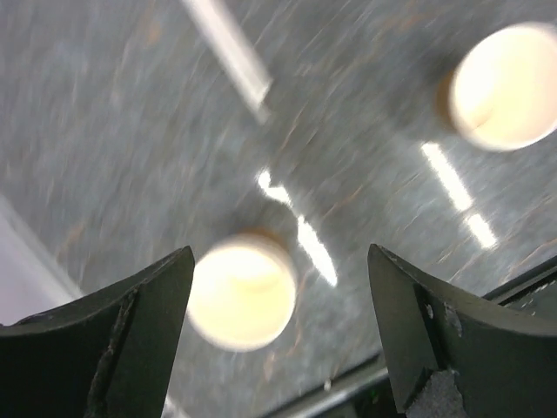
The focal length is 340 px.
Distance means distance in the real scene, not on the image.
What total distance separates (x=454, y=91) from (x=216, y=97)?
22.6 centimetres

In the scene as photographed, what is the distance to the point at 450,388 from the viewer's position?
7.6cm

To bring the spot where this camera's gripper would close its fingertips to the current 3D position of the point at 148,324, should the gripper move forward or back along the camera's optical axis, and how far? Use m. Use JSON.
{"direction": "back", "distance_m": 0.051}

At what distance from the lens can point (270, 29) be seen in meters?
0.340

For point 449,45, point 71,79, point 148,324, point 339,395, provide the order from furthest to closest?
point 339,395
point 71,79
point 449,45
point 148,324

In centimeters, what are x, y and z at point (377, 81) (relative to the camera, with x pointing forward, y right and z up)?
(34.5, 9.5, 13.1)

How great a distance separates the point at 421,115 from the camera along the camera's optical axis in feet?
1.144

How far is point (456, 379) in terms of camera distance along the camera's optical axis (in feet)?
0.241

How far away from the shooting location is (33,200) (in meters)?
0.395

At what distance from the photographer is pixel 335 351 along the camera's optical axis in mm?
413

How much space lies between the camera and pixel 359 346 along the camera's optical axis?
409 millimetres

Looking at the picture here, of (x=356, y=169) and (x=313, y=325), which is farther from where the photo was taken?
(x=313, y=325)

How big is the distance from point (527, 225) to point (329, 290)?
22.7 centimetres

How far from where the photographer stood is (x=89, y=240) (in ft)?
1.318

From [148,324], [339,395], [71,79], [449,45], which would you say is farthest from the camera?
[339,395]

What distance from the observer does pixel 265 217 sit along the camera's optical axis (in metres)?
0.382

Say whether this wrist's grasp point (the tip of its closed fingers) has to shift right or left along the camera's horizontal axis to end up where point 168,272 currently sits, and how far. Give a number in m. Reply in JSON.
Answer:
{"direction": "left", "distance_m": 0.037}

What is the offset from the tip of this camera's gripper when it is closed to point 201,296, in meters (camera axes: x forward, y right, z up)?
(0.131, -0.066, -0.052)

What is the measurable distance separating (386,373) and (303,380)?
0.102m

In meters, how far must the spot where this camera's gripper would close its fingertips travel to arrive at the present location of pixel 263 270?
0.126

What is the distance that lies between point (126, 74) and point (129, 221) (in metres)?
0.161

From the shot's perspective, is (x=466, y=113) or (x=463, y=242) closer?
(x=466, y=113)

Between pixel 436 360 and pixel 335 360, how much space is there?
1.196 ft

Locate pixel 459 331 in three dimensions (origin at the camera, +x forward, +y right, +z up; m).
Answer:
(0.072, 0.037, -0.026)

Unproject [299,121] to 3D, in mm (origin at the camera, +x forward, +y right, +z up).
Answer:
(358, 17, 93)

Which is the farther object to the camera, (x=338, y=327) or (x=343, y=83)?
(x=338, y=327)

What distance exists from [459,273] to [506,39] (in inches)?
9.46
